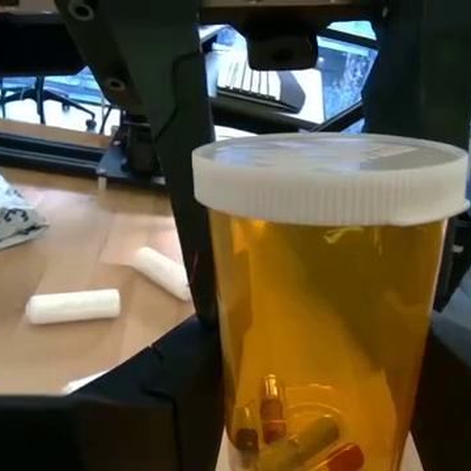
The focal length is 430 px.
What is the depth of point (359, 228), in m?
0.068
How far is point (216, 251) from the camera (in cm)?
7.9
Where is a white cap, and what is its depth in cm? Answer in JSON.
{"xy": [317, 178], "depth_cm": 6.3}
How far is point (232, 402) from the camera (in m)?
0.084
